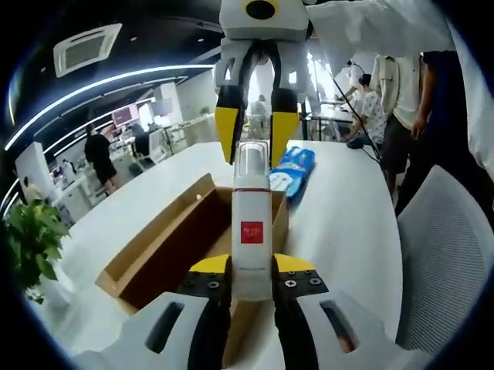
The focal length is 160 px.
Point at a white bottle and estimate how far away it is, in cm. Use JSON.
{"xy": [251, 202], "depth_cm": 11.9}
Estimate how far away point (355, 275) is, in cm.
19.4
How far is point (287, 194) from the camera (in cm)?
36.8
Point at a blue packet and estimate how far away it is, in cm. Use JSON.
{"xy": [290, 175], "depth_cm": 43.8}
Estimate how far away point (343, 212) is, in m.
0.325
